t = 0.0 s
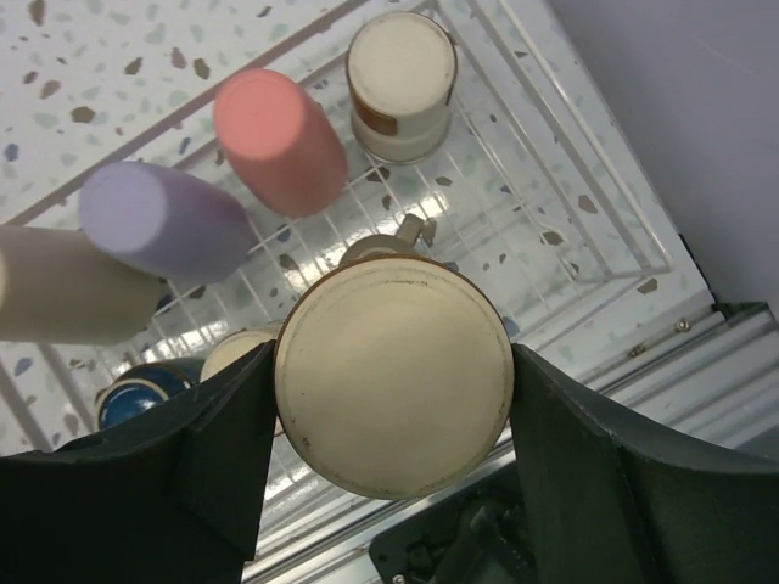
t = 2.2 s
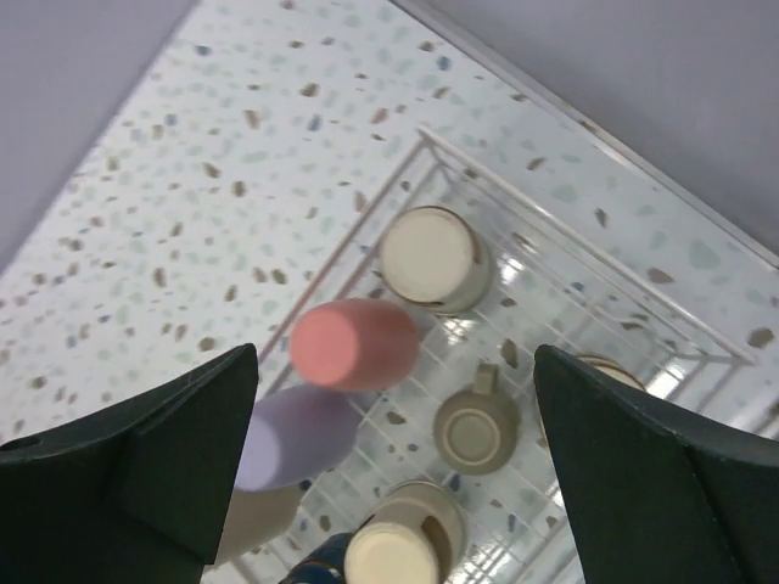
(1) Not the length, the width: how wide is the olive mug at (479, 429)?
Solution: To fit around the olive mug at (479, 429), the fingers should spread 67 mm.
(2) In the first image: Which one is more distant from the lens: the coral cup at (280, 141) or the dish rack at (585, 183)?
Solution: Between the dish rack at (585, 183) and the coral cup at (280, 141), the one that lies farther from the camera is the dish rack.
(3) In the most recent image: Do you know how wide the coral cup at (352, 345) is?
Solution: The coral cup at (352, 345) has a width of 64 mm.
